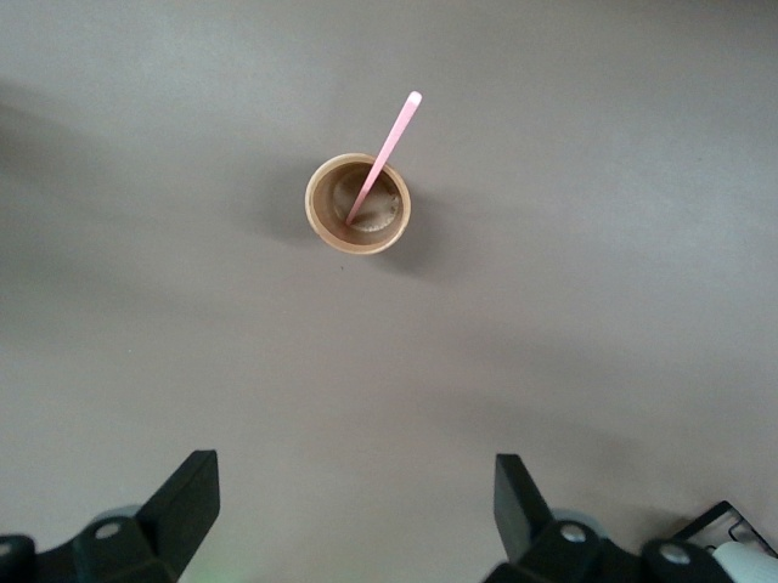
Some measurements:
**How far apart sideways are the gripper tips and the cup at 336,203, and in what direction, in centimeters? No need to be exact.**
left: 4 cm

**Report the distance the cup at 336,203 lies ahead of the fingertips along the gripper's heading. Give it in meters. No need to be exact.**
0.33 m

